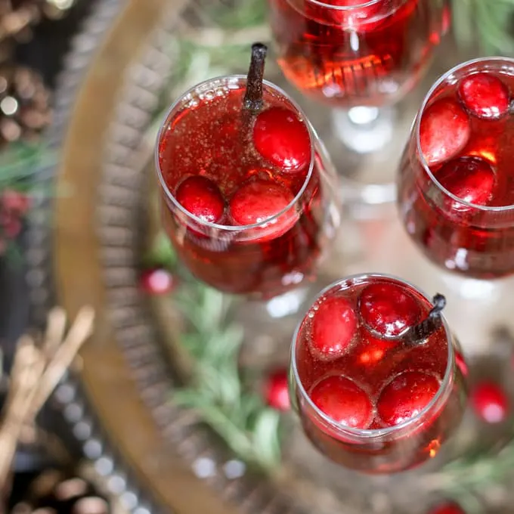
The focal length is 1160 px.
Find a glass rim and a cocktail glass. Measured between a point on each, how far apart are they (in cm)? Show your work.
Glass rim: pixel (390, 428), depth ≈ 35.2 cm
Cocktail glass: pixel (377, 375), depth ≈ 37.4 cm
Gap across the image ≈ 1.4 cm
Depth gap = 37.4 − 35.2 = 2.2 cm
Straight-line distance = √(gap across the image² + depth gap²) = √(1.4² + 2.2²) = 2.6 cm
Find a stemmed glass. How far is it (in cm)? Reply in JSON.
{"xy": [244, 185], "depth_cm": 38.5}
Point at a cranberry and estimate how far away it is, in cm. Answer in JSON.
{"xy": [263, 209], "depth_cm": 37.5}
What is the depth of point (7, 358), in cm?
52.8
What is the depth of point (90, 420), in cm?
46.8
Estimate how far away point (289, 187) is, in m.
0.38
